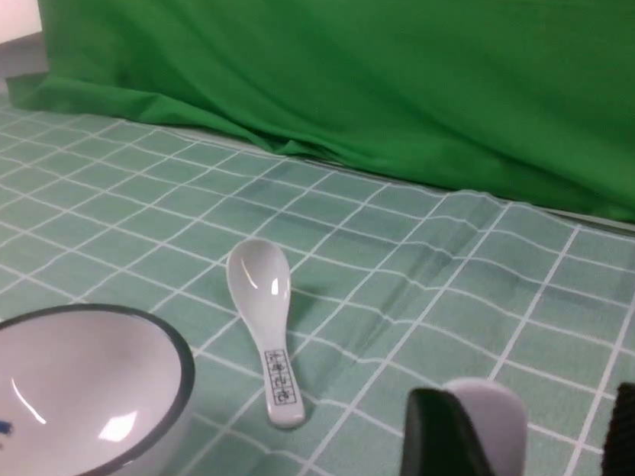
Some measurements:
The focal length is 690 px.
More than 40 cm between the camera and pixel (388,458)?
No.

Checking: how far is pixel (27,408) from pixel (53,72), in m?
That's roughly 0.519 m.

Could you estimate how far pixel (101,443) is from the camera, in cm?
Roughly 28.8 cm from the viewpoint.

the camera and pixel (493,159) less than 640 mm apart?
Yes.

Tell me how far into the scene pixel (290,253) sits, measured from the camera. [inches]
Estimated at 17.9 in.

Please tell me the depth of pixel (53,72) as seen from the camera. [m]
0.719 m from the camera.

